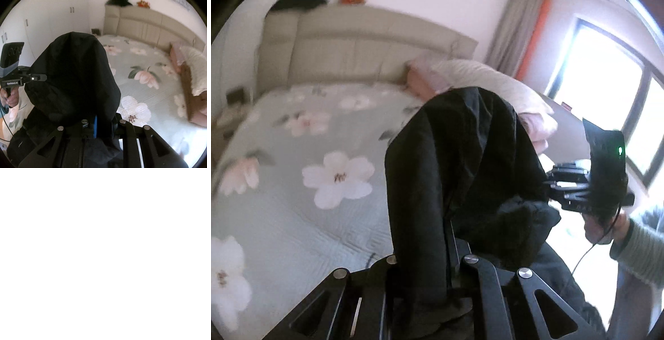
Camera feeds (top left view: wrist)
the surface at column 118, row 57 distance from lens:
63.6 centimetres
the surface at column 165, row 92 / the surface at column 150, row 86 distance:
11.9 centimetres
less depth (the surface at column 134, row 112 vs the surface at column 63, row 32):
The surface at column 134, row 112
